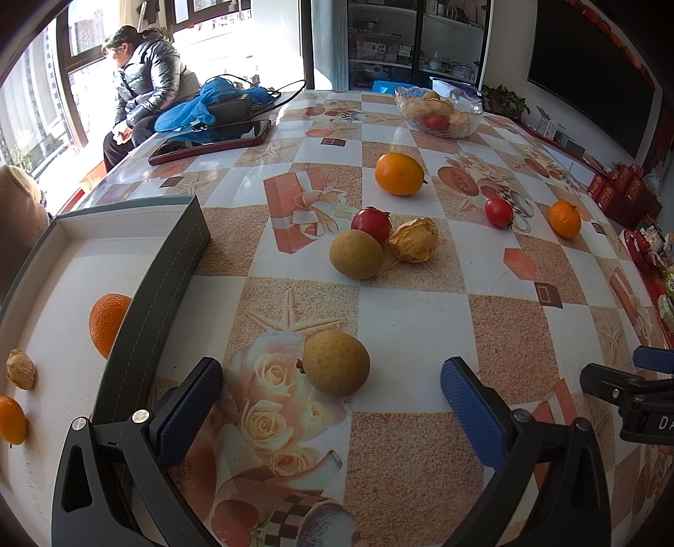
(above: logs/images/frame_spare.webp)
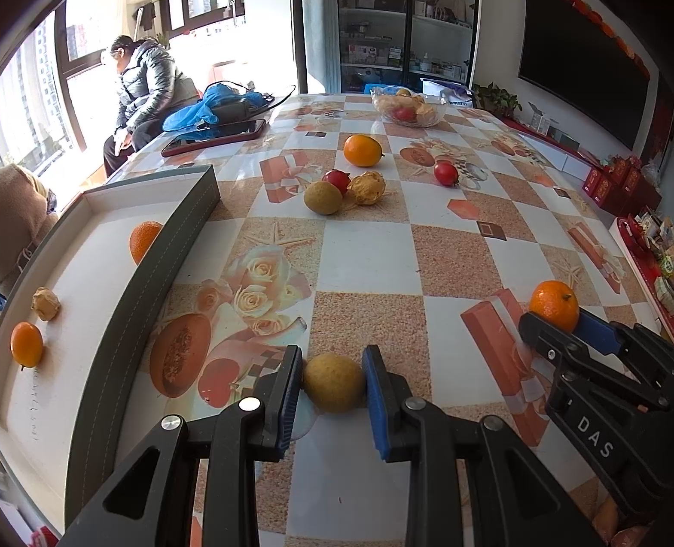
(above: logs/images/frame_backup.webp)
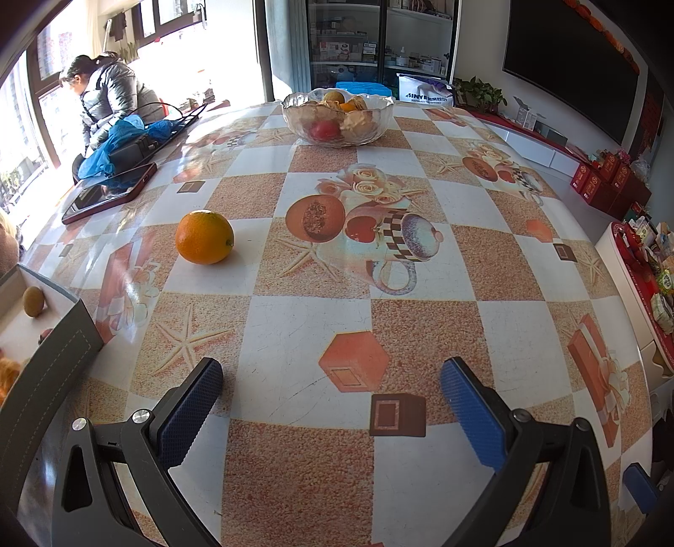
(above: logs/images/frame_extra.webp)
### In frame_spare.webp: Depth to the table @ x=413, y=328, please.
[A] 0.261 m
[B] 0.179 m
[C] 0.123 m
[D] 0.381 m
[C] 0.123 m

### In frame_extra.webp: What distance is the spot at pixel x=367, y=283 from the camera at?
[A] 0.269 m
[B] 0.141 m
[B] 0.141 m

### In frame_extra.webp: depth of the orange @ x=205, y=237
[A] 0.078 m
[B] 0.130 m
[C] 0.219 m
[B] 0.130 m

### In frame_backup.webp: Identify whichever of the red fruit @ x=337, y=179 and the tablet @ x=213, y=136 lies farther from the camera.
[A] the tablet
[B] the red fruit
[A] the tablet

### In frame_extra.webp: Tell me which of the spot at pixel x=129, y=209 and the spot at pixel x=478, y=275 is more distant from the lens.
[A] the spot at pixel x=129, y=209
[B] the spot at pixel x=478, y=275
[A] the spot at pixel x=129, y=209

